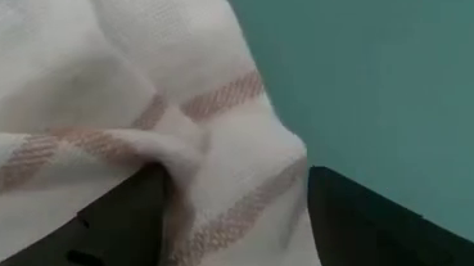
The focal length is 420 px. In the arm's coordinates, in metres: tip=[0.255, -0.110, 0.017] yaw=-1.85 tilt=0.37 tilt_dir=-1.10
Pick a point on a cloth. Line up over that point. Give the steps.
Cloth: at (172, 156)
Where the gripper would land: (210, 165)
Error right in the picture ≈ -0.016 m
Error up in the picture ≈ 0.007 m
Picture right, in the arm's axes = (cos(yaw), sin(yaw)) = (cos(-1.85), sin(-1.85)) = (-0.276, -0.961)
Picture up, in the arm's axes = (-sin(yaw), cos(yaw)) = (0.961, -0.276)
Move = error right * picture right + error up * picture up = -0.016 * (-0.276, -0.961) + 0.007 * (0.961, -0.276) = (0.011, 0.013) m
New position = tip + move = (0.255, -0.110) + (0.011, 0.013) = (0.266, -0.097) m
Distance to move = sqrt(0.011^2 + 0.013^2) = 0.017 m
Lined up before moving (within 0.02 m)? 0.017 < 0.02, so yes
